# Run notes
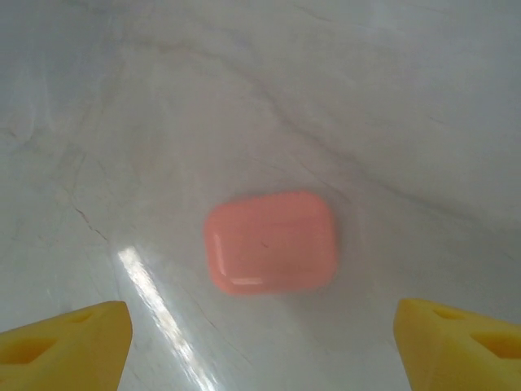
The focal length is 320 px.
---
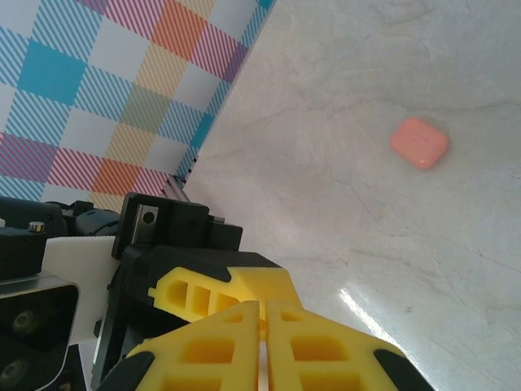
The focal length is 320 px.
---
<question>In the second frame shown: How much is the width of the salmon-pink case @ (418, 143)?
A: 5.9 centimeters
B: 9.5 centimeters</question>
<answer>A</answer>
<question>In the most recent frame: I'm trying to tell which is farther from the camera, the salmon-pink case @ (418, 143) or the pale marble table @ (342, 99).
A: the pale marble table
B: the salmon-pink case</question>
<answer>A</answer>
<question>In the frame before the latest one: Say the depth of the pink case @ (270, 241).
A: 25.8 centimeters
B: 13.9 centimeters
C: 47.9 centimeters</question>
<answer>B</answer>
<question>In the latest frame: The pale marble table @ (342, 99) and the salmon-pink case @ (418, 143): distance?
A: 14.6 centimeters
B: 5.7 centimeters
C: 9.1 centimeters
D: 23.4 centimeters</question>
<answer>A</answer>
